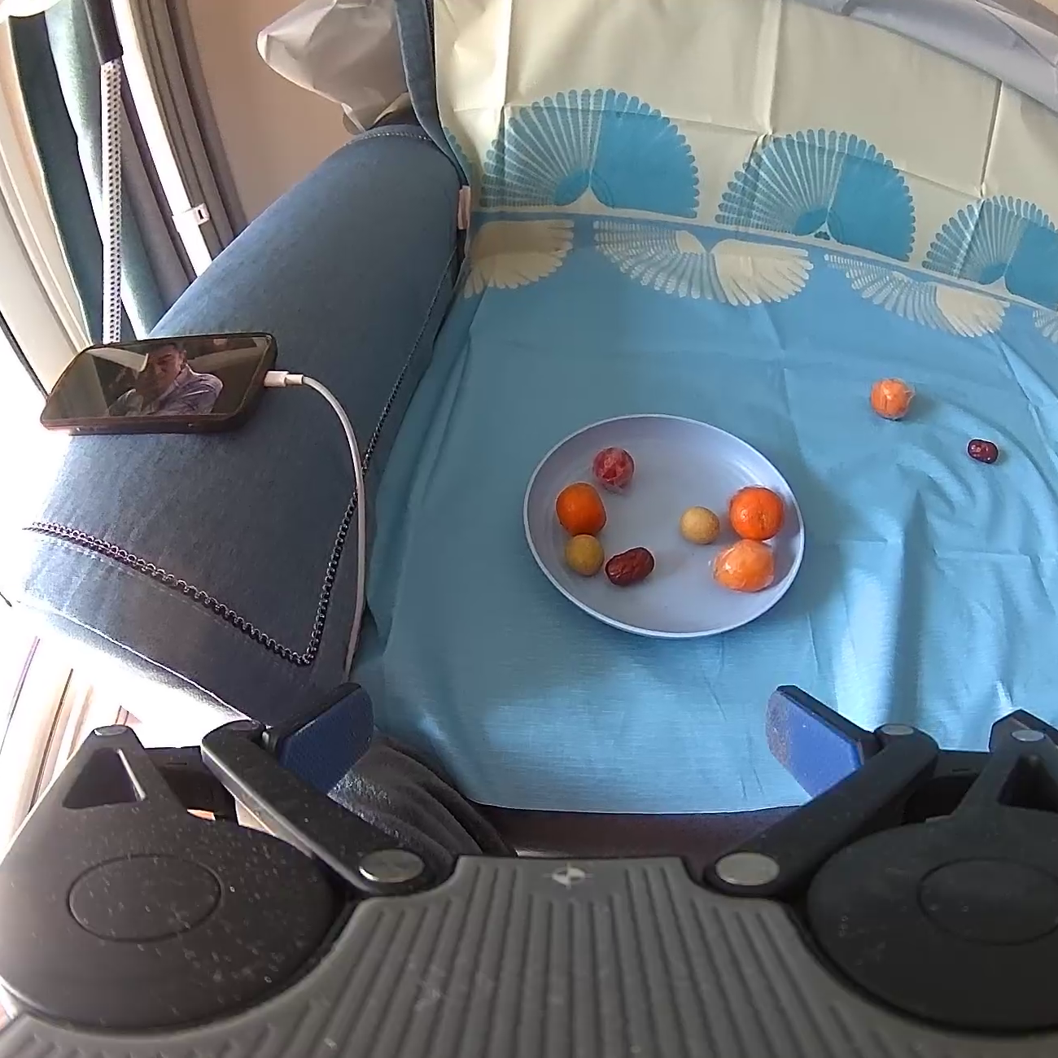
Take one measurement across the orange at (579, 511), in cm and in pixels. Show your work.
True size ≈ 3.7 cm
Edges: (567, 486), (592, 535)
Size in the image = √((592 - 567)² + (535 - 486)²) = 55 px
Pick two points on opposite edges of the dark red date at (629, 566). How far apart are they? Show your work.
True size ≈ 3.3 cm
Edges: (607, 576), (653, 557)
Size in the image = √((653 - 607)² + (576 - 557)²) = 50 px
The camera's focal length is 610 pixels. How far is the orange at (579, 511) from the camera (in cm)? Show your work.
Depth = focal length × true size / size in the image = 610 × 3.7 / 55 = 41.0 cm
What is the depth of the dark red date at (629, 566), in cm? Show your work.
Depth = focal length × true size / size in the image = 610 × 3.3 / 50 = 40.3 cm
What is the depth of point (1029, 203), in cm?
54.8
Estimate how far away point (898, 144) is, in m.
0.544
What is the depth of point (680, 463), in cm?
45.5
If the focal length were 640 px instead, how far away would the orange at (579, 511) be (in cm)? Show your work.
Depth = focal length × true size / size in the image = 640 × 3.7 / 55 = 43.1 cm
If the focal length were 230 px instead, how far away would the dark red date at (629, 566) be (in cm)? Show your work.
Depth = focal length × true size / size in the image = 230 × 3.3 / 50 = 15.2 cm
